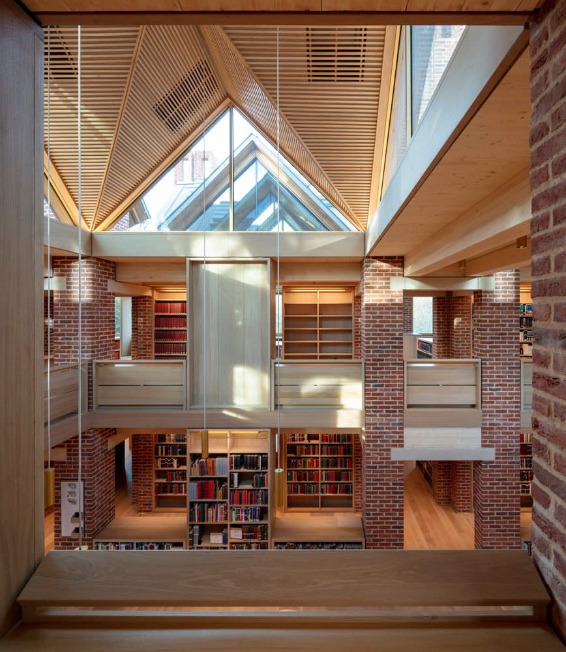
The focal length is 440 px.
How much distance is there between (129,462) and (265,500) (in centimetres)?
758

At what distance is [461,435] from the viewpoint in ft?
21.5

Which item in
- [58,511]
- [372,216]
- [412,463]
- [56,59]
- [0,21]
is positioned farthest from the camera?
[412,463]

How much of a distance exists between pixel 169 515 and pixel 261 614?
7.97 meters

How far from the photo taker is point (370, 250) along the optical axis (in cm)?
586

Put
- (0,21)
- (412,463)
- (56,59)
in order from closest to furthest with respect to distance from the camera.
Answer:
(0,21) < (56,59) < (412,463)

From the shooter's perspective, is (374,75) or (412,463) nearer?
(374,75)

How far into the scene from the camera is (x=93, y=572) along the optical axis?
1487mm

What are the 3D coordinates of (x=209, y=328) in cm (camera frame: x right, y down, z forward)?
(-111, 4, 670)

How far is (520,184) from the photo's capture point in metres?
2.87

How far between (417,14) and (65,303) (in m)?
6.47

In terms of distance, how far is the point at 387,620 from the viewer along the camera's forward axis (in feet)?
4.61

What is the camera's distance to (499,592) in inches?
53.7

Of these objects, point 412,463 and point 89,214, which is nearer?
point 89,214

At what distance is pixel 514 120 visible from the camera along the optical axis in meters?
2.05

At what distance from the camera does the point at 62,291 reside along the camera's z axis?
670 centimetres

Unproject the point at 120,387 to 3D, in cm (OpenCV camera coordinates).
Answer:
(-251, 95, 684)

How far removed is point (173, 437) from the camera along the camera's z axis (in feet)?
29.1

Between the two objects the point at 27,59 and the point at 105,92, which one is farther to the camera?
the point at 105,92

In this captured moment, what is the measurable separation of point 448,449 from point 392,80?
4919 mm

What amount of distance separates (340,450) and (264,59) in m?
6.85

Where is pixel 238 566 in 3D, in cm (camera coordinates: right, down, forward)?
(-15, 81, 149)

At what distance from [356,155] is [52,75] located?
351 centimetres
